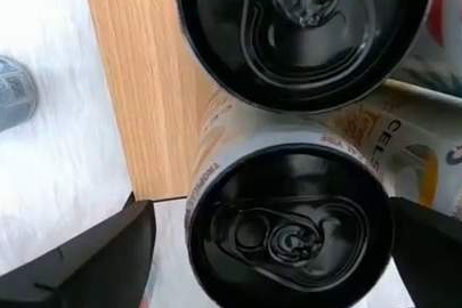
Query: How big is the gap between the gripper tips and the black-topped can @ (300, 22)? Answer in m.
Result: 0.057
